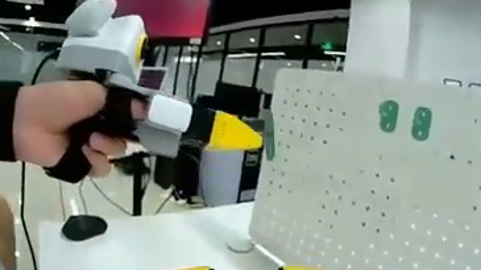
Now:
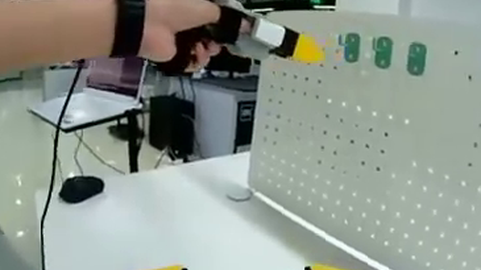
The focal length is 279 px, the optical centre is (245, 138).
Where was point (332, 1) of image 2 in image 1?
[343, 48]
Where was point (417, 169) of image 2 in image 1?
[415, 231]
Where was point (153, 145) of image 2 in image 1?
[158, 184]
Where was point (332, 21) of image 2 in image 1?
[339, 82]
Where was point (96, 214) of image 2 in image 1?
[98, 254]
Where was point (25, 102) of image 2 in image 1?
hidden
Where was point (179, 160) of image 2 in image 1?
[183, 200]
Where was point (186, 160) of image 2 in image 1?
[190, 201]
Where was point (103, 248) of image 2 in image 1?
out of view
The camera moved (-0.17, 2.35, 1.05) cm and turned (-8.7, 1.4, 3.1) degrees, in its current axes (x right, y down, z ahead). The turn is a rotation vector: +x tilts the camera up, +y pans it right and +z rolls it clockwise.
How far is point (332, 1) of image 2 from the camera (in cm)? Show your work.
In image 1: (343, 48)
Lens distortion: too large to triangulate
Estimated depth ≈ 338.5 cm
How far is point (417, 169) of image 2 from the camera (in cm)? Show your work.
In image 1: (415, 231)
Lens distortion: too large to triangulate
Estimated depth ≈ 32.2 cm
